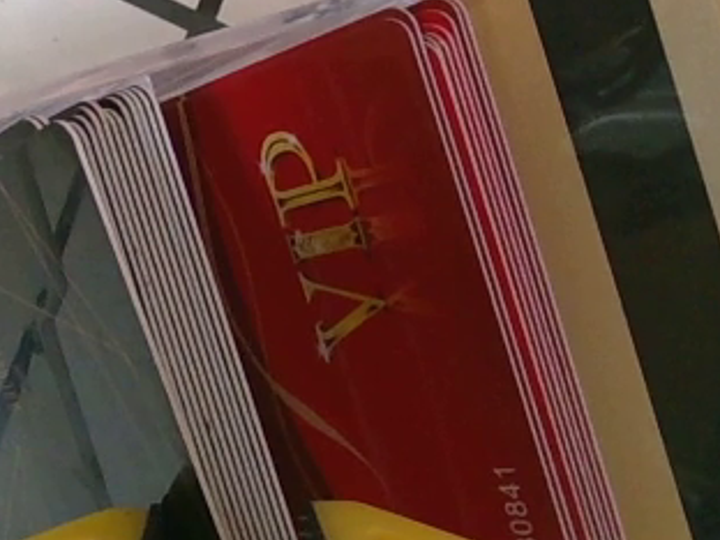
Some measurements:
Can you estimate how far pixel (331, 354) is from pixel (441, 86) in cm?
3 cm
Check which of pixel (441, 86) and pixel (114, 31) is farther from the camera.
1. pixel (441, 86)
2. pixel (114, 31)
2
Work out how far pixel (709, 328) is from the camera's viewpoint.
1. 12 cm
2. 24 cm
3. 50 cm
1
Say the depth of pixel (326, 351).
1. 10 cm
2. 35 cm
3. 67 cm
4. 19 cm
1
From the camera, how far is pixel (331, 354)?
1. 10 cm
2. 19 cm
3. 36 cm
1
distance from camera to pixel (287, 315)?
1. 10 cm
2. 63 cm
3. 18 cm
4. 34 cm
1
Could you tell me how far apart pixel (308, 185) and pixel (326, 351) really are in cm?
2 cm
